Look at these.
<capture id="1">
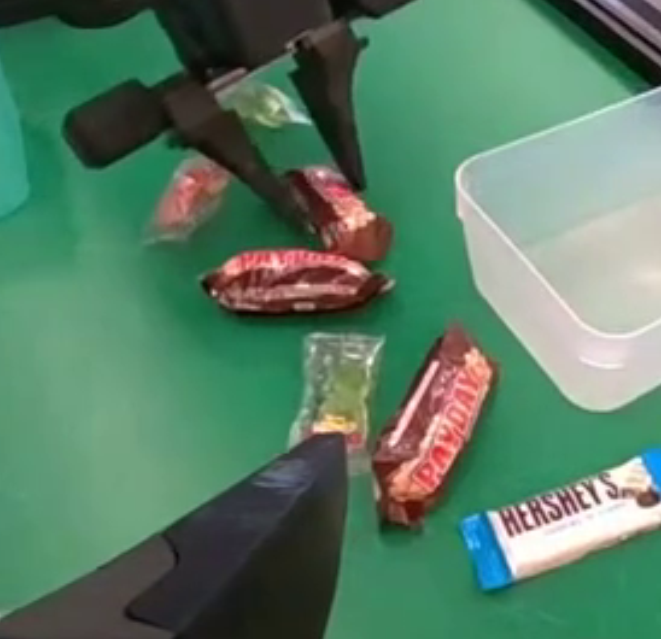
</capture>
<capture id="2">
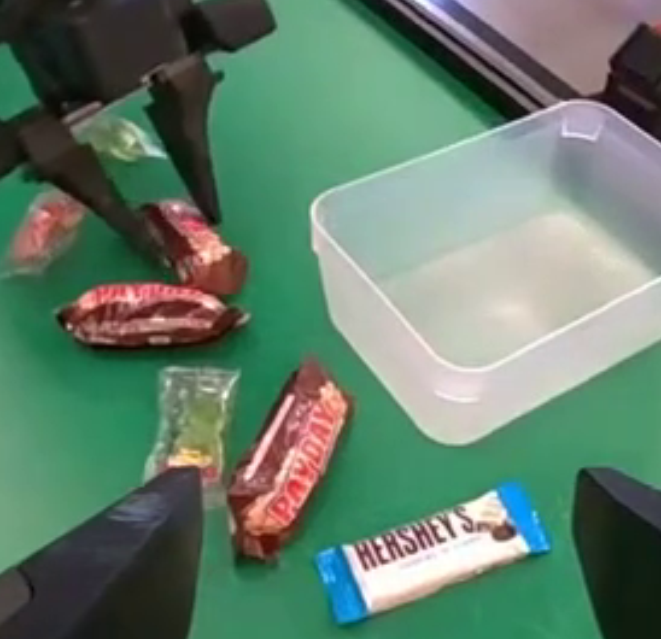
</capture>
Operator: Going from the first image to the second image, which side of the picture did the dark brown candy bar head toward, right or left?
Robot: left
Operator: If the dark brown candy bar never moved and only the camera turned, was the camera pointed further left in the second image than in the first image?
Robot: no
